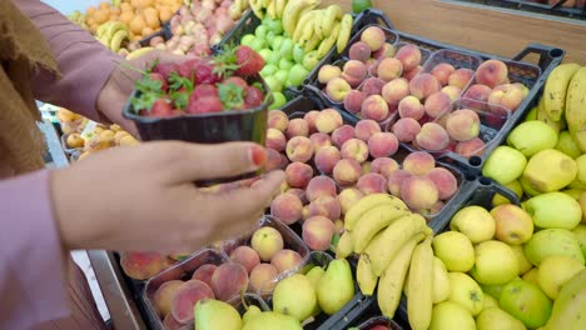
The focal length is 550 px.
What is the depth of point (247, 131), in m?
0.553
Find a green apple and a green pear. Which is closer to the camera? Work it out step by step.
Green apple: at (532, 138), depth ≈ 86.2 cm
Green pear: at (336, 286), depth ≈ 74.6 cm
Comparison: 74.6 < 86.2
Answer: green pear
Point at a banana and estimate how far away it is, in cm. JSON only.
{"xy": [396, 278], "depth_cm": 70.0}
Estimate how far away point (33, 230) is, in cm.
41.9
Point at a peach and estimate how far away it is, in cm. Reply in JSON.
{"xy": [142, 264], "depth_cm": 80.1}
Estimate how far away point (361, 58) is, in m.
1.175
